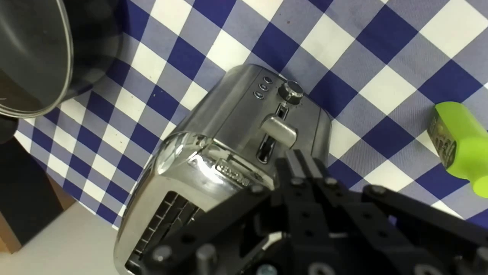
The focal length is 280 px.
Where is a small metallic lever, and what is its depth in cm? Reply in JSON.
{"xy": [280, 131], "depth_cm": 23.2}
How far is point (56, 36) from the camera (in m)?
0.371
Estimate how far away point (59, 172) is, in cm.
57.4
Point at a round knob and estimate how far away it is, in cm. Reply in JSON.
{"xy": [290, 91], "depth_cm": 28.9}
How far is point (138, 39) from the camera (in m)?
0.376
